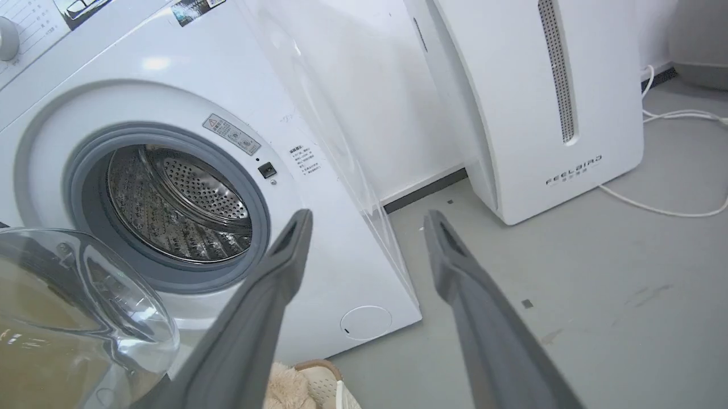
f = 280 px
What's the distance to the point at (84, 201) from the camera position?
Around 18.1 inches.
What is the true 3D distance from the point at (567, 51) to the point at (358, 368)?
Around 30.9 inches.
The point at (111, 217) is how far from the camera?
Around 20.6 inches.
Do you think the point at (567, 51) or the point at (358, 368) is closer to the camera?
The point at (567, 51).
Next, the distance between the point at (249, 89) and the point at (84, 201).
Around 14.4 inches.
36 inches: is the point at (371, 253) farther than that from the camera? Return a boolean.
False
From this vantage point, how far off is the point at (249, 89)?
Around 14.9 inches.
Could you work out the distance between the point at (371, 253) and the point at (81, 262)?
Around 16.8 inches.
